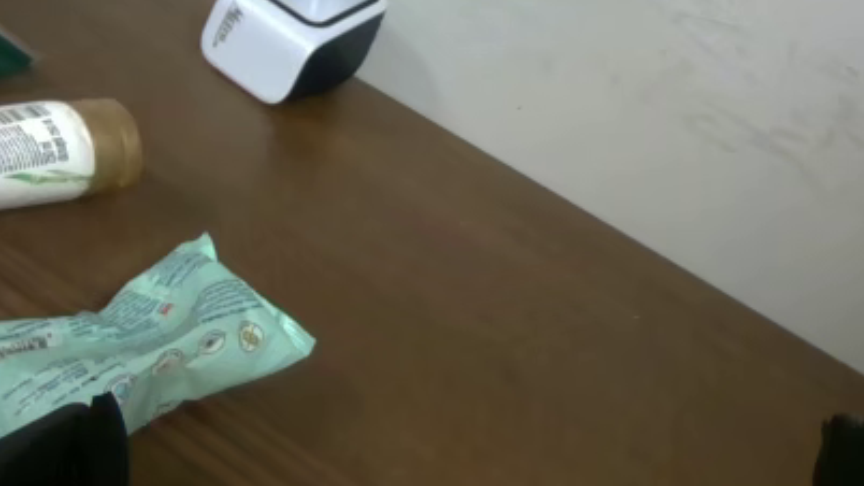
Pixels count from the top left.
the tube seen at [26, 153] horizontal side vs hand: left
the tube seen at [26, 153] camera depth: 30.4 cm
